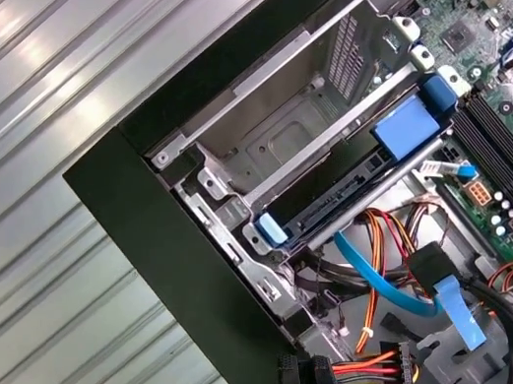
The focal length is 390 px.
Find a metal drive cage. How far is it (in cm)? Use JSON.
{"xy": [292, 128], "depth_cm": 34.6}
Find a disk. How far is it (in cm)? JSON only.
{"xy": [334, 203], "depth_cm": 19.7}
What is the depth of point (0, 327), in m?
0.36
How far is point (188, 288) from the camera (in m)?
0.18
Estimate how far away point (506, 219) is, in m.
0.32
